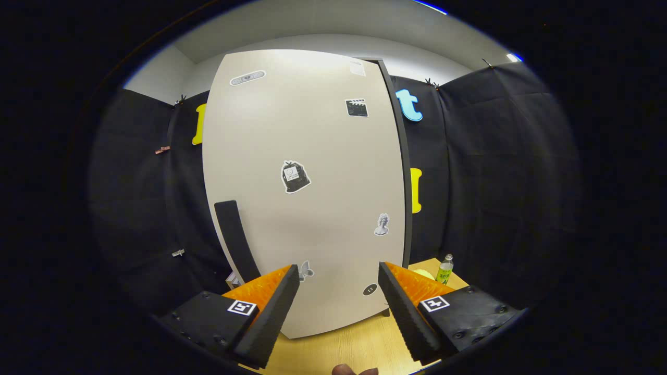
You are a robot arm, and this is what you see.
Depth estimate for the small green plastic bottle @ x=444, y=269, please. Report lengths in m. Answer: 0.558 metres
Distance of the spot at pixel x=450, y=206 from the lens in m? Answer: 1.051 metres
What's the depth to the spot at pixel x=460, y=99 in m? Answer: 0.758 metres
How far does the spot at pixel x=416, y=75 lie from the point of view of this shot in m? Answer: 0.936 metres
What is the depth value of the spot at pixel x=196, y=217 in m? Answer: 0.658 metres
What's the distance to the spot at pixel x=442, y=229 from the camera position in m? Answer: 1.093 metres
